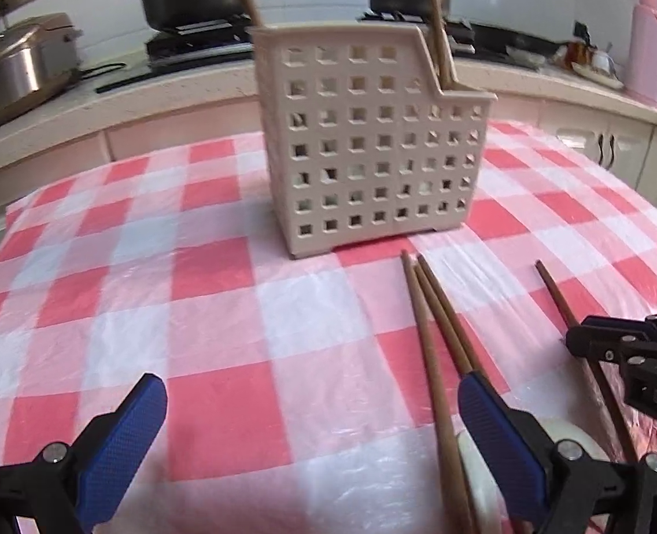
By my estimate, the spot at (x=342, y=8) is 844 mm from the camera.
By my estimate, the spot at (x=250, y=146) is 413 mm from the camera.
By my estimate, the spot at (x=570, y=214) is 294 mm from the camera.
